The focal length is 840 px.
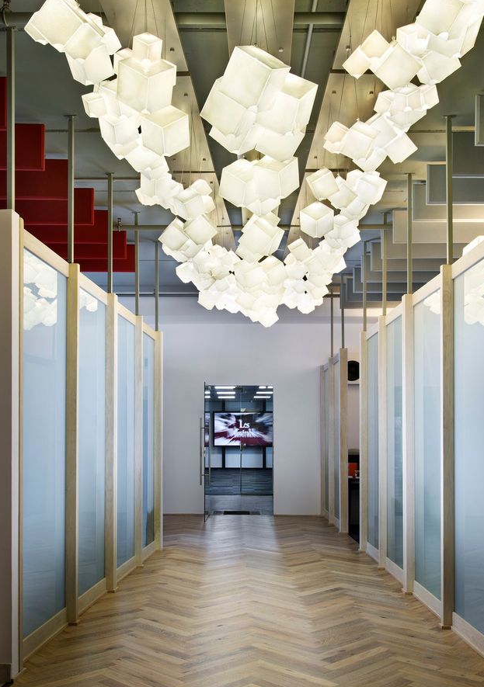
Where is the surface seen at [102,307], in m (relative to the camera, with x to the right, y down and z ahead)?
(-1.33, -0.34, 8.08)

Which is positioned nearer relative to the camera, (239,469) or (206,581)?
(206,581)

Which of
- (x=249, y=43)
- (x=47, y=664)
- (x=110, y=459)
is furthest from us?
(x=110, y=459)

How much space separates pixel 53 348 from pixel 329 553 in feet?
18.9

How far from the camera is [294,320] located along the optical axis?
53.7ft

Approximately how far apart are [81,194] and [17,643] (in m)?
4.98

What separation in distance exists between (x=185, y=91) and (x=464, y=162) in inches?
106

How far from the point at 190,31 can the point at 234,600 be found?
16.0 ft

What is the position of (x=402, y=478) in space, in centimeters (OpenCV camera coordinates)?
(159, 134, 835)

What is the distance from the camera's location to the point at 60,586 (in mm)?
6505

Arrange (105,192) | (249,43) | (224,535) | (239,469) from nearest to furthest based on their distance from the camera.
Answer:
1. (249,43)
2. (105,192)
3. (224,535)
4. (239,469)

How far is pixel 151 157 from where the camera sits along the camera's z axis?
3.67 meters

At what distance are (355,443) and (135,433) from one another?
24.4ft

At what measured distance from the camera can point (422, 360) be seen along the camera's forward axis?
7.61 m

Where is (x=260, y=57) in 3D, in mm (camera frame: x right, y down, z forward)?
(60, -926, 2708)

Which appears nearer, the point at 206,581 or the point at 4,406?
the point at 4,406

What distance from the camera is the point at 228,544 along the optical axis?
11.5 m

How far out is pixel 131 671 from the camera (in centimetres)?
540

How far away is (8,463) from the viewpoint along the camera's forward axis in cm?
503

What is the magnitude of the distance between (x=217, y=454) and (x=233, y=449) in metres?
0.35

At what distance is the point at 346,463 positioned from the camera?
13.1 m

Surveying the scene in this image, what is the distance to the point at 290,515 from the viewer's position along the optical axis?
51.7 feet

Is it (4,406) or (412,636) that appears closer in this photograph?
(4,406)
